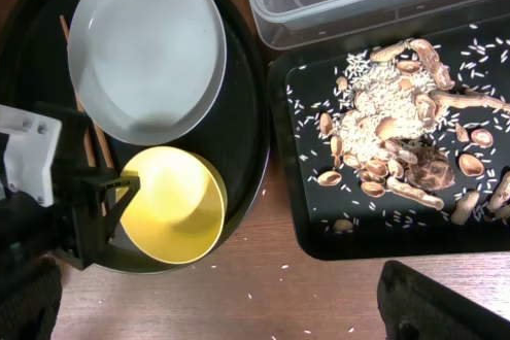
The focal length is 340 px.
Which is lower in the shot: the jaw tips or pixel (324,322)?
pixel (324,322)
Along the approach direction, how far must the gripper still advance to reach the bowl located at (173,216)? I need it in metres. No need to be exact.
0.24 m
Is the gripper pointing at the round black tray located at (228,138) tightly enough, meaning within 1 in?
nope
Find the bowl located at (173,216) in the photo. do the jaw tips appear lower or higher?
lower
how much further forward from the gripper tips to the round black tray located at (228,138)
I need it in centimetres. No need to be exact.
25 cm
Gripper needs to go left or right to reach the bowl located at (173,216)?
left
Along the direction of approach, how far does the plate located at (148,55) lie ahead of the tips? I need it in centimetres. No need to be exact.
30 cm
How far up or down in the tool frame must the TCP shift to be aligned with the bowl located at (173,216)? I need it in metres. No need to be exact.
down: 0.15 m
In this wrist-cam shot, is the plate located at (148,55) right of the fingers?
nope
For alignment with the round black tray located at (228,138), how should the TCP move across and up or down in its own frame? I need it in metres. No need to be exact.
right: 0.01 m / down: 0.06 m
